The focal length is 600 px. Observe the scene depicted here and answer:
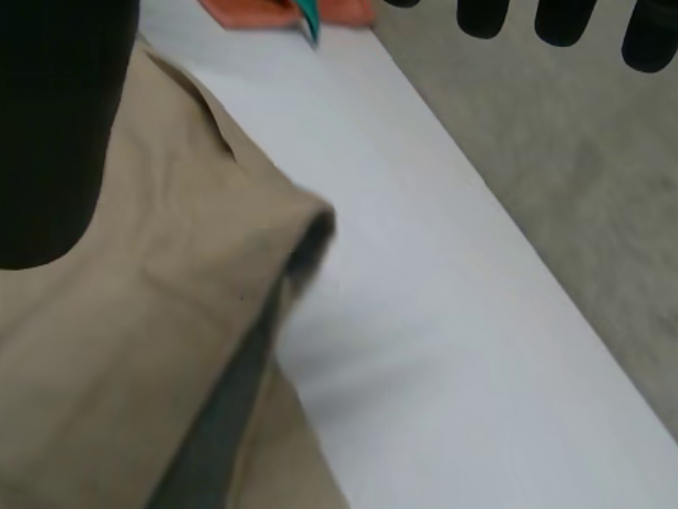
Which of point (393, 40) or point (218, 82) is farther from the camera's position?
point (393, 40)

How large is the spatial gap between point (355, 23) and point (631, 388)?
52.6cm

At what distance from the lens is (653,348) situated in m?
0.582

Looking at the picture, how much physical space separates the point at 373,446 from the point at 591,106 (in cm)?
43.8

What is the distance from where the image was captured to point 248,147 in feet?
1.396

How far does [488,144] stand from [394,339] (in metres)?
0.357

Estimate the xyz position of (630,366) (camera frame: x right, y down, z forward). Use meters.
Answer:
(0.300, 0.115, 0.597)

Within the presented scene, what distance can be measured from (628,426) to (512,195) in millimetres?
272

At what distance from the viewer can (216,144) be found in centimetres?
41.4

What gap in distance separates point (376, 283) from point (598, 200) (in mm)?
308

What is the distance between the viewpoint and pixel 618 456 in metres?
0.485

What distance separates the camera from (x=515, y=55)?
2.126ft

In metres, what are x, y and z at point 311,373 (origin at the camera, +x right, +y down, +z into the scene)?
(-0.015, 0.070, 0.356)

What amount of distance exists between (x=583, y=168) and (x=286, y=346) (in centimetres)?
41.1

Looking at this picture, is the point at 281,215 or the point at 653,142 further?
the point at 653,142

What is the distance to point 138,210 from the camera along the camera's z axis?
0.344 metres

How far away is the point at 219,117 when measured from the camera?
1.389 feet

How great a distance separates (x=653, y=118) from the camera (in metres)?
0.561

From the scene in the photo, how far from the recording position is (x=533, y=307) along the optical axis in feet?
1.822

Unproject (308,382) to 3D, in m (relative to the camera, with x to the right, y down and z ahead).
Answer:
(-0.017, 0.074, 0.352)

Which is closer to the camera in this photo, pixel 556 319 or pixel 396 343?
pixel 396 343
